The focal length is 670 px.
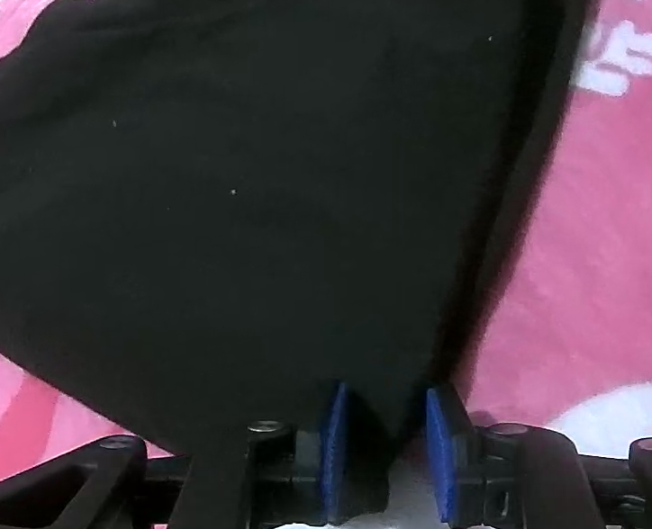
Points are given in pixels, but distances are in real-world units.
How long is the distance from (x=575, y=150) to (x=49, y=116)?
0.227 meters

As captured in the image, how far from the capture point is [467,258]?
0.609ft

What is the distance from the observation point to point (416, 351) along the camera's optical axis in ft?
0.565

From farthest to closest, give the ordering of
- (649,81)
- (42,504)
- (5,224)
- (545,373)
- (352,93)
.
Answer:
1. (5,224)
2. (352,93)
3. (649,81)
4. (545,373)
5. (42,504)

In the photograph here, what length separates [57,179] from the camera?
26.4cm

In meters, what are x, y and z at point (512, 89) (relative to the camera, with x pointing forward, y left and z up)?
(0.207, -0.060, 0.057)

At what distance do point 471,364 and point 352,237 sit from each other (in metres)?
0.052

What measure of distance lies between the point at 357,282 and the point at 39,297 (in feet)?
0.414

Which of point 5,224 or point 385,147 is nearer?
point 385,147

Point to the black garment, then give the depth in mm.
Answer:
(249, 153), 233 mm

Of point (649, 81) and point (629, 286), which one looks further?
point (649, 81)

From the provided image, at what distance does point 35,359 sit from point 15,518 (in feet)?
0.551

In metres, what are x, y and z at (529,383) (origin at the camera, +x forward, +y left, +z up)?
(0.170, -0.053, -0.032)

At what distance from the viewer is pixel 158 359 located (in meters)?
0.206

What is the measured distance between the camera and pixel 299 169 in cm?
22.1

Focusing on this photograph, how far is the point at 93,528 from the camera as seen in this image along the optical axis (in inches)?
2.94

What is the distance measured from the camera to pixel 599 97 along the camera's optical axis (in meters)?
0.206

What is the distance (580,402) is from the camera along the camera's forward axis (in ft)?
0.532
